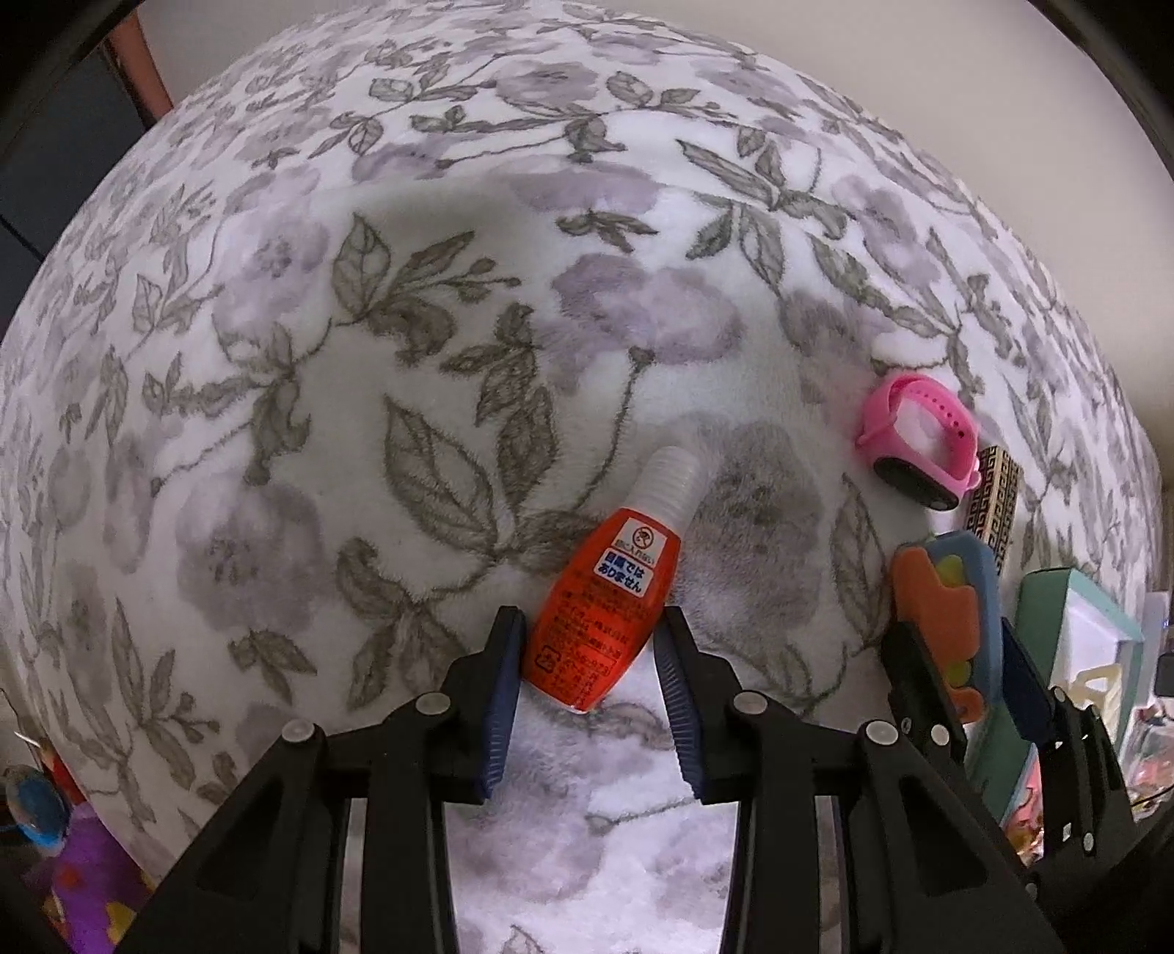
What's the minimum gripper opening that fits around the small orange bottle at (605,604)? Roughly is fine.
1 inch.
Is the small orange bottle at (605,604) or is the flowery blanket at (385,316) the farther one from the camera?
The flowery blanket.
What is the distance between the flowery blanket at (385,316) and the small orange bottle at (605,604), measured point to point? Roughly is fine.
5 inches.
